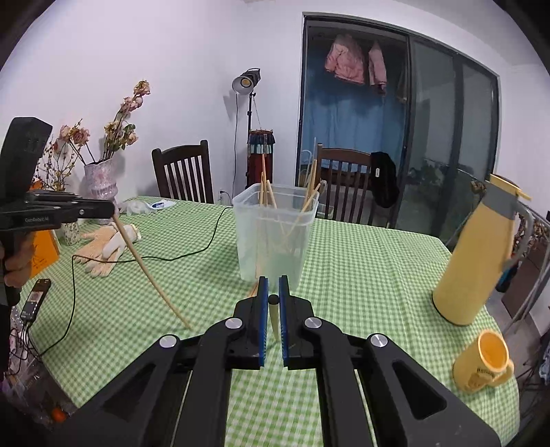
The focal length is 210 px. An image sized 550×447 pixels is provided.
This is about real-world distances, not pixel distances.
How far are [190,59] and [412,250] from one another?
61.69 inches

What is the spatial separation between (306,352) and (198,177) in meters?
1.194

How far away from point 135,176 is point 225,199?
40.61 inches

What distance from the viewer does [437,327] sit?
29.5 centimetres

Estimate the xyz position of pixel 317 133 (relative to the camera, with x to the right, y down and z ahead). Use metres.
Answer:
(0.663, -1.415, 2.909)

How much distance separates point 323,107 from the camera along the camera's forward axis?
8.827 feet

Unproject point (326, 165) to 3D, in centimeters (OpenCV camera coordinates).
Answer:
(79.3, -94.3, 304.0)

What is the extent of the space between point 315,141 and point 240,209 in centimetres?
298.4

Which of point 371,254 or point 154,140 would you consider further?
point 154,140

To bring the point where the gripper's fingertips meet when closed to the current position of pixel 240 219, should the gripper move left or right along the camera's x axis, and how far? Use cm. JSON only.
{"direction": "left", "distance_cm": 5.9}

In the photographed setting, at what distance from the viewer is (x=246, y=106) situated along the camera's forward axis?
163.4 centimetres

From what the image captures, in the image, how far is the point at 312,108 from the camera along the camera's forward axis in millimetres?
2751

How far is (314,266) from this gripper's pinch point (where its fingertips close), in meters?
0.375

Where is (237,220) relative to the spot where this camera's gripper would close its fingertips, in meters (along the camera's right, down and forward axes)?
(-0.065, -0.050, 0.246)

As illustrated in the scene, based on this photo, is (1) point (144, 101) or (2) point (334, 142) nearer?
(1) point (144, 101)

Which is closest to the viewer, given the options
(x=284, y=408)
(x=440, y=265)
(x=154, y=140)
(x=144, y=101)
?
(x=284, y=408)

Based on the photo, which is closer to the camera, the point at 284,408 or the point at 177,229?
the point at 284,408

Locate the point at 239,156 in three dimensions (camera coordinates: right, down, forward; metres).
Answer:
(-0.311, -0.645, 1.845)

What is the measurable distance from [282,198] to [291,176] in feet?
5.284

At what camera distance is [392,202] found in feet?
3.435

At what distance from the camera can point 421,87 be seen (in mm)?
1362

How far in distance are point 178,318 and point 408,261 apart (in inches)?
22.81

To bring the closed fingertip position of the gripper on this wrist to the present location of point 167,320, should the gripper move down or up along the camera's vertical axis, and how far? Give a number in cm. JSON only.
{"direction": "down", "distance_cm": 13.1}

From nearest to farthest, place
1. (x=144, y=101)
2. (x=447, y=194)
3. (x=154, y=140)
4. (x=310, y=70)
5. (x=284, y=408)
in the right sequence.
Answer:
(x=284, y=408) < (x=144, y=101) < (x=154, y=140) < (x=447, y=194) < (x=310, y=70)

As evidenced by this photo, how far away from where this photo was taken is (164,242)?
1.809 feet

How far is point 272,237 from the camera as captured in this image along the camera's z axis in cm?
36.8

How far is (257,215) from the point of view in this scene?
35.4 cm
